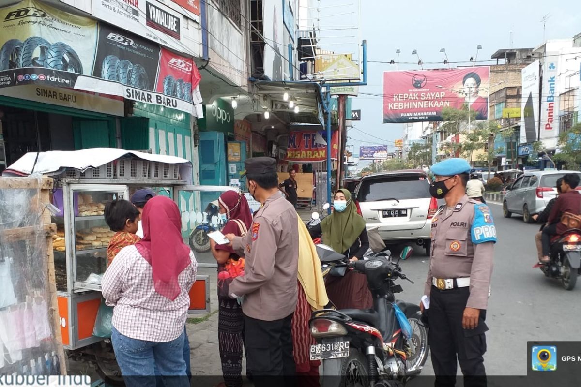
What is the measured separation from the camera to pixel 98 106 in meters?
6.57

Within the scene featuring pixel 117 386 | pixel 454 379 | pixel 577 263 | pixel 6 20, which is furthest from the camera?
pixel 577 263

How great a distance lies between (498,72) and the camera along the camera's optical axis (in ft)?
161

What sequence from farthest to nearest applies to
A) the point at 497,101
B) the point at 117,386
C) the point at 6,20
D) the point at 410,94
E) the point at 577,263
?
the point at 497,101 → the point at 410,94 → the point at 577,263 → the point at 6,20 → the point at 117,386

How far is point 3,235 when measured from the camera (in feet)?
7.00

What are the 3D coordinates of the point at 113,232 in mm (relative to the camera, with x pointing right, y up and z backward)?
(-1661, -370, -3859)

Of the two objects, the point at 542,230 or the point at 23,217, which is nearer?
the point at 23,217

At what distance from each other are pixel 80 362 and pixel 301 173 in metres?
14.0

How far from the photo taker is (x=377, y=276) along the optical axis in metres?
3.10

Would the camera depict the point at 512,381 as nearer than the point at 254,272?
No

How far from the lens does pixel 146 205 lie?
2445 millimetres

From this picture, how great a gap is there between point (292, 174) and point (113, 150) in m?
12.4

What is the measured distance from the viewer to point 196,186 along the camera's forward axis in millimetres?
4441

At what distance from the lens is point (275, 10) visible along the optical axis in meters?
12.9

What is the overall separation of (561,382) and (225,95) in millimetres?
9314

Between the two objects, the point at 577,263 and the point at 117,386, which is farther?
the point at 577,263

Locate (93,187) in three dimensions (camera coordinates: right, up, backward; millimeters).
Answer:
(-1476, 42, -3076)

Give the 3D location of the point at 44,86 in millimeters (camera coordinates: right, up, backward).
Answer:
(-3270, 1424, -5461)

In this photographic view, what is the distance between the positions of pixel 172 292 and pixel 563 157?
2841 centimetres

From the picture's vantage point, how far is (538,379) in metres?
3.60

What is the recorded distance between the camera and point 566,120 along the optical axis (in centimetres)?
3231

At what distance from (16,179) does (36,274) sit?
55 cm

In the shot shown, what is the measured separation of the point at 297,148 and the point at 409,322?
1291 centimetres
